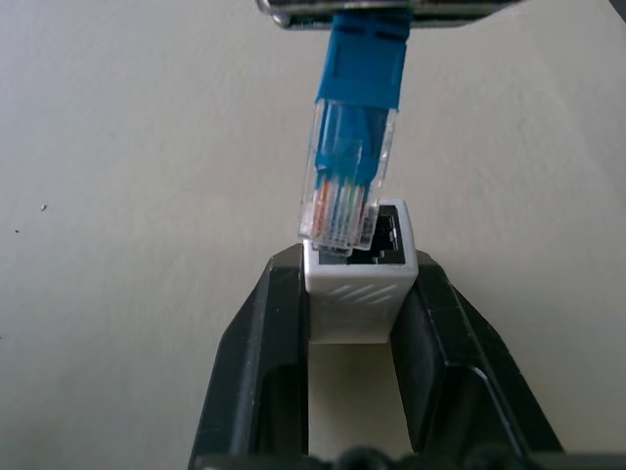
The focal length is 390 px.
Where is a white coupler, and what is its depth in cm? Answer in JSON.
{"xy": [359, 277], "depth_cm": 7.0}
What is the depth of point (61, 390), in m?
0.088
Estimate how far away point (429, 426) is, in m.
0.065
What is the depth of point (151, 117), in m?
0.137
